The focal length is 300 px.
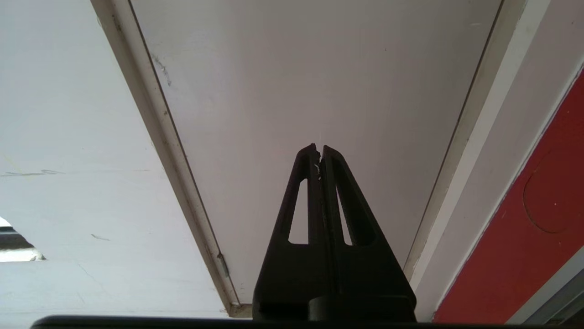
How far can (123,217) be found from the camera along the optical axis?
0.66 metres

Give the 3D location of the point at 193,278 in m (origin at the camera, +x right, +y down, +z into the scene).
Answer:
(-0.278, 0.306, 0.824)

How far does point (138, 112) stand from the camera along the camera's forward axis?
481mm

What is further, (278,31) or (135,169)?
(135,169)

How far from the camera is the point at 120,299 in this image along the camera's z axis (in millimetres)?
917

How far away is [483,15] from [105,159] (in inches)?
26.12

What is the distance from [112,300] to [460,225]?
1024 mm

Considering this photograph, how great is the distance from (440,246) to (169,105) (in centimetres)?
66.7

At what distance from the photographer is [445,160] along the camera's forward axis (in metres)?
0.58

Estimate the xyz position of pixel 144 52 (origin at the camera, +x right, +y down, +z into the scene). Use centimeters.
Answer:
(-22.8, -17.8, 45.1)

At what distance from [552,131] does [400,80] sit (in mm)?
256

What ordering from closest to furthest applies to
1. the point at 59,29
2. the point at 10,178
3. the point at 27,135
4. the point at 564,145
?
the point at 59,29 < the point at 564,145 < the point at 27,135 < the point at 10,178

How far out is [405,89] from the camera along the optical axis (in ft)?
1.60

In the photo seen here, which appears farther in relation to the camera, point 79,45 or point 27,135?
point 27,135

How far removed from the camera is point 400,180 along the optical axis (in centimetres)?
61.5

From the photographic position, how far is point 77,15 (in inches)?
15.35

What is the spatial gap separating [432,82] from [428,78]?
1.1 centimetres

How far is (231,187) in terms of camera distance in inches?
24.79

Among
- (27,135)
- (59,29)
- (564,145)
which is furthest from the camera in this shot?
(27,135)

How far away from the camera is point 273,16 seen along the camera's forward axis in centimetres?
41.7

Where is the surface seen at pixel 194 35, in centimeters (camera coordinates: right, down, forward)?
(-14.5, -19.6, 43.2)

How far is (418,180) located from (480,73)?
0.757ft
